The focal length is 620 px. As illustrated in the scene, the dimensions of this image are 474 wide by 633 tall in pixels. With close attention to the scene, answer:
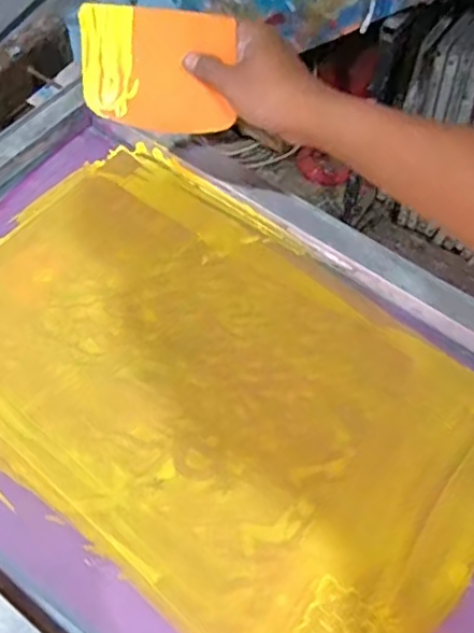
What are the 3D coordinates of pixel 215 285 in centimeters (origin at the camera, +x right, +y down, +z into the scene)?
(-2.1, -2.9, 59.4)

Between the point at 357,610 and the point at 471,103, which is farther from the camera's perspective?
the point at 471,103

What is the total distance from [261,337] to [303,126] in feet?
0.65

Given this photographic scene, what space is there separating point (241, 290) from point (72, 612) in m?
0.31

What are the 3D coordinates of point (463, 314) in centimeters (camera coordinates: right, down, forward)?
(20.2, -0.1, 56.7)

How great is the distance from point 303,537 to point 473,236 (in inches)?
9.99

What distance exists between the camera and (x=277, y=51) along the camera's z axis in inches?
18.25

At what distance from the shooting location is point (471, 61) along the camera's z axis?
1270mm

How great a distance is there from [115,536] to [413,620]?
22.5cm

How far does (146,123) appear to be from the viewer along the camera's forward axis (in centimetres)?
54.7

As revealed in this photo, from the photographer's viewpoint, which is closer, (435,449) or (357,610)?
(357,610)

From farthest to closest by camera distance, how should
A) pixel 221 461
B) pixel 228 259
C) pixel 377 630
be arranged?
pixel 228 259
pixel 221 461
pixel 377 630

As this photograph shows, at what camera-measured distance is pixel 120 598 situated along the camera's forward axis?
443 mm

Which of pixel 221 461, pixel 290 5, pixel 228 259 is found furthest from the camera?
pixel 290 5

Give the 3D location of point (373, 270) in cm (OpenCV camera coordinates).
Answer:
(12.7, -4.3, 59.0)

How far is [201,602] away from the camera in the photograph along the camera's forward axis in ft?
1.47

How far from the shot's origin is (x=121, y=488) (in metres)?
0.48

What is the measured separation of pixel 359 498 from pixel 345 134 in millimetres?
277

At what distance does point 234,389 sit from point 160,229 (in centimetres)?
18.3

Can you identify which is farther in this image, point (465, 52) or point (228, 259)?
point (465, 52)

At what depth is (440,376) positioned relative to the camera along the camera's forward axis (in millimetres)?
560

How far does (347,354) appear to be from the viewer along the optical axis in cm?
56.2

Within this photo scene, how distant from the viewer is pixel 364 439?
20.49 inches
